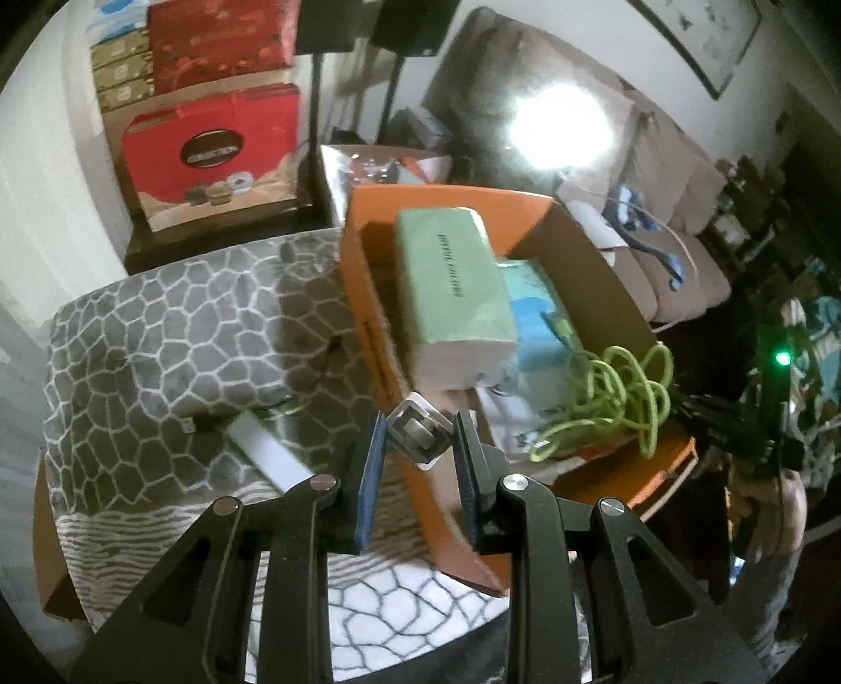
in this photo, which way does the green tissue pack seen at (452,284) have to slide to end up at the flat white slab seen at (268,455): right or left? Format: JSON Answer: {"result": "left"}
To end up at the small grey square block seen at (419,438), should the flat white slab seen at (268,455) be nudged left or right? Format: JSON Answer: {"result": "right"}
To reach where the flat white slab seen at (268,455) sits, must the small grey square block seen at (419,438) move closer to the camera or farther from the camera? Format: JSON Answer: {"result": "farther"}
